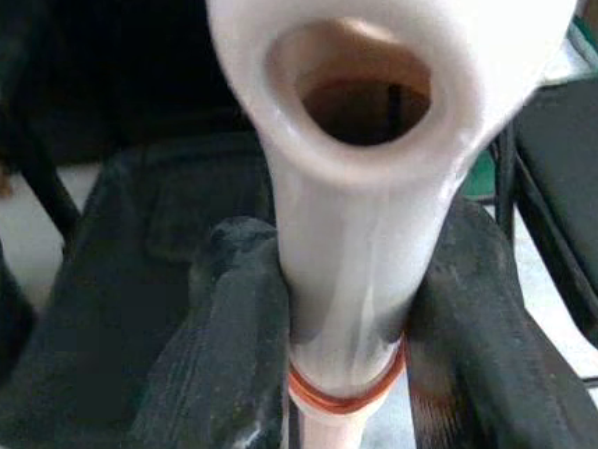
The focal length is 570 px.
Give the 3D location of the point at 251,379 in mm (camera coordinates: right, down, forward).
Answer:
(-5, 17, 62)

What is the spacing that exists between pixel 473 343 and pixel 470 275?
1.3 centimetres

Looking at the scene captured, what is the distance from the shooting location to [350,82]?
0.209ft

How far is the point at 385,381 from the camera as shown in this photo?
0.339 feet

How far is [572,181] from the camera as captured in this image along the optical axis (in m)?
0.576

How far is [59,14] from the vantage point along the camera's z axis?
875 mm

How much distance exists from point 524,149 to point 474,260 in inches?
23.35

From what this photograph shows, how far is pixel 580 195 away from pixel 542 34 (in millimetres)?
565

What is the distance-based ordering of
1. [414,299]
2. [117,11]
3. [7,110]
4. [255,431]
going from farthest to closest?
[117,11] → [7,110] → [414,299] → [255,431]

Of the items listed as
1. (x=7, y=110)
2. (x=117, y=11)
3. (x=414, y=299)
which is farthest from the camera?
(x=117, y=11)

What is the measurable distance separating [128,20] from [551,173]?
659 millimetres

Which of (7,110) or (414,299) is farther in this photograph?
(7,110)

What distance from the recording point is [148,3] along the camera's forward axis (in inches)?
33.98

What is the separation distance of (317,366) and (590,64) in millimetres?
1023

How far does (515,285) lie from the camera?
7.6 cm

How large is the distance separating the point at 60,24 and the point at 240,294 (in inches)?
37.17

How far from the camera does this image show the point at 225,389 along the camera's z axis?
0.200 feet

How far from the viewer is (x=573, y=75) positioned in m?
0.933

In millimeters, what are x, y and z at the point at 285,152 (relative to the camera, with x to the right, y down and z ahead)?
(-2, -8, 62)

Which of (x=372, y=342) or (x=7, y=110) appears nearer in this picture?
(x=372, y=342)

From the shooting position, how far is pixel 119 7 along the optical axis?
2.858 ft

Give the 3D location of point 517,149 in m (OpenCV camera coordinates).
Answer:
(0.243, -0.083, 0.630)

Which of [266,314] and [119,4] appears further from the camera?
[119,4]
